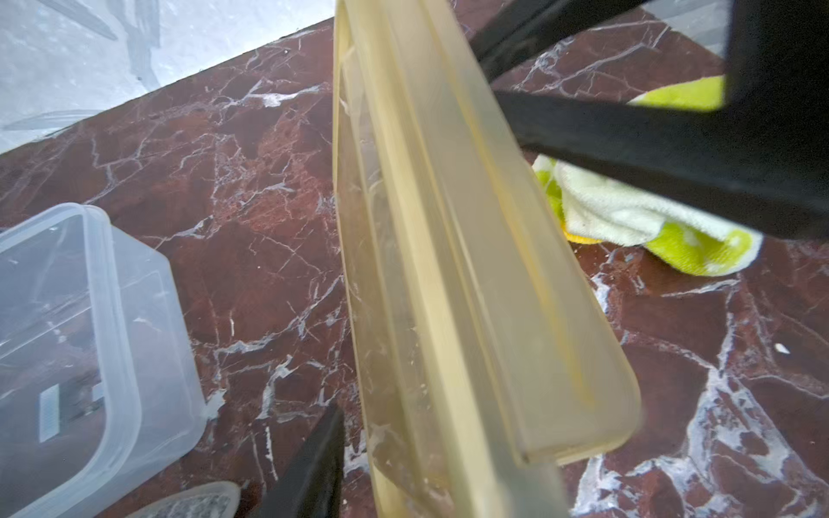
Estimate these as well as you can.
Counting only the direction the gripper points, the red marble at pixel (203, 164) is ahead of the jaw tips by 24.6 cm.
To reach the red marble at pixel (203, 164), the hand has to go left.
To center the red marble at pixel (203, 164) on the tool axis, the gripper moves 21.6 cm left and 3.3 cm up.
